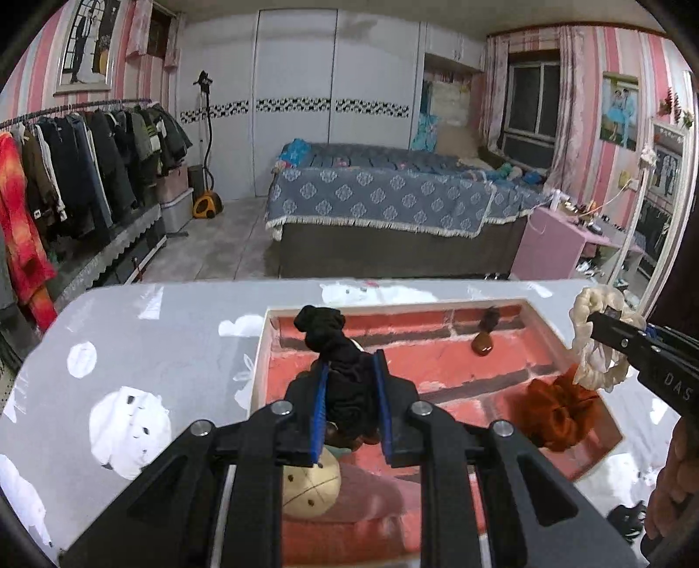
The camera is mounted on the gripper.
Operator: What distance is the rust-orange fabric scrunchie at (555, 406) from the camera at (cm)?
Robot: Its depth is about 16 centimeters.
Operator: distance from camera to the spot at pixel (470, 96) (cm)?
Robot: It's about 272 centimeters away.
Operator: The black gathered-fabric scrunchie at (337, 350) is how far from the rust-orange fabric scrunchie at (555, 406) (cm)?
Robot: approx 20 centimeters
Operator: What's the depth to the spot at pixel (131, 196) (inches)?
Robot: Estimated at 46 inches.
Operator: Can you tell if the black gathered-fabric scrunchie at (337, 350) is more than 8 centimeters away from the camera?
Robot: Yes
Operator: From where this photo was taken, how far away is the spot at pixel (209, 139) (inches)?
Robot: Maybe 93 inches.
